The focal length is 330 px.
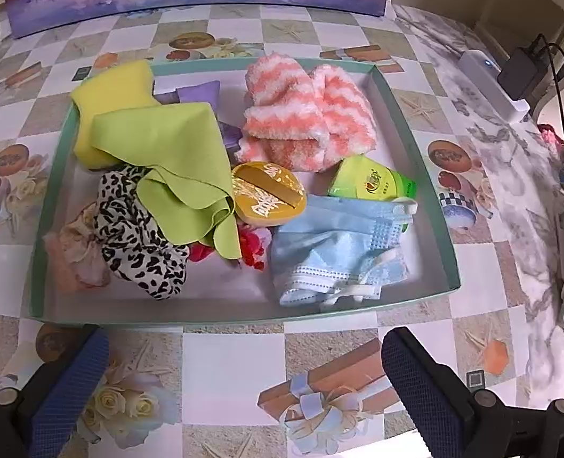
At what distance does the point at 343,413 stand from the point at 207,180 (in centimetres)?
17.0

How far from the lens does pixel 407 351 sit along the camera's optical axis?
0.298 feet

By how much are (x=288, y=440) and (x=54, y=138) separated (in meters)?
0.328

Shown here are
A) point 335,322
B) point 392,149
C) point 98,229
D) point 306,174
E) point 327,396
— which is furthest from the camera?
point 392,149

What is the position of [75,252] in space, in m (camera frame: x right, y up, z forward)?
(-0.126, -0.015, 0.171)

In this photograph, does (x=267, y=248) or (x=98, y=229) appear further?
(x=267, y=248)

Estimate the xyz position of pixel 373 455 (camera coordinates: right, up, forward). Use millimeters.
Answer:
(66, -151, 175)

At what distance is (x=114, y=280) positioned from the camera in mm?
204

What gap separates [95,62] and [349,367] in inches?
15.95

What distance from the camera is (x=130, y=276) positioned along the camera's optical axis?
16.8 cm

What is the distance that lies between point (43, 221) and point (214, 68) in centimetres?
20.4

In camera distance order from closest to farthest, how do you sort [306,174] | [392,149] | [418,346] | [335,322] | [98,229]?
[418,346] → [98,229] → [335,322] → [306,174] → [392,149]

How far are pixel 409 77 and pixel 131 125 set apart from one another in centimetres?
31.5

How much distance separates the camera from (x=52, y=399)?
59mm

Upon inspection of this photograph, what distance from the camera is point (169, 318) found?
19.8 cm

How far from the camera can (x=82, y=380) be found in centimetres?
7.6

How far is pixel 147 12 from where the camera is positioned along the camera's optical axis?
35.8 centimetres

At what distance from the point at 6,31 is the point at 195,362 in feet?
2.063

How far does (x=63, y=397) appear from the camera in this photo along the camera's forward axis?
64mm

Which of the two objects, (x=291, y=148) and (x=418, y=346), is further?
(x=291, y=148)

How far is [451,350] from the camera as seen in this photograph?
8.37 inches

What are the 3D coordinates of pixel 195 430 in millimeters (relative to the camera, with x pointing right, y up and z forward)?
(-51, -127, 172)

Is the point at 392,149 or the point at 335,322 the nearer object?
the point at 335,322
